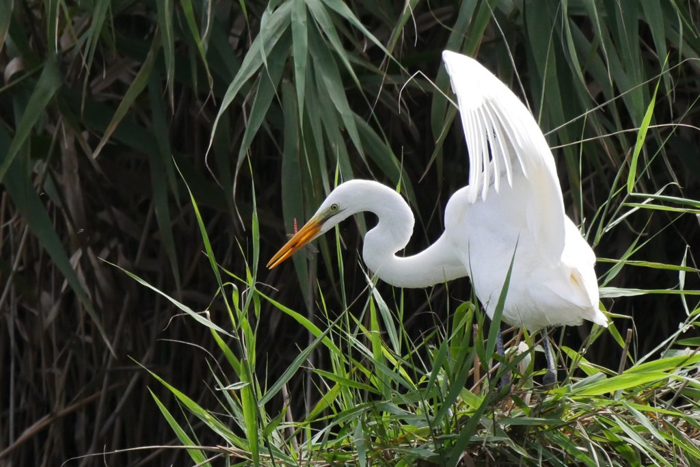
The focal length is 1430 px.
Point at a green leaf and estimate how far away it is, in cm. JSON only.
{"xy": [132, 93], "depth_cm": 258.9}
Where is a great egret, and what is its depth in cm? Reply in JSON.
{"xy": [483, 218], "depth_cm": 239.3}
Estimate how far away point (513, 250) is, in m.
2.34
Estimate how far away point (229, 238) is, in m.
3.25
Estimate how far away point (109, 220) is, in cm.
326.4
